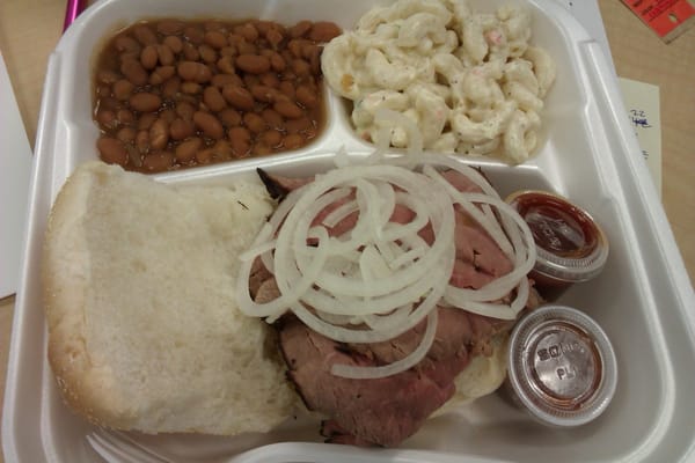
Which lies at a shorter distance from the camera: the clear plastic lid at pixel [561, 366] or the bean sauce?
The clear plastic lid.
How far from the camera would you say the white bread slice at pixel [158, 306] is? Use cm.
22.3 centimetres.
I'm trying to figure out if point [64, 95] or the sliced pit beef at pixel [407, 387] is closer to the camera. Which?
The sliced pit beef at pixel [407, 387].
camera distance: point [255, 139] less than the sliced onion at pixel [382, 254]? (Y/N)
N.
Depth of point [689, 223] from the viewer? Use cm.
34.5 centimetres.
how far away is point [577, 375] from the camera in this shot
Use cm.
25.9 centimetres.
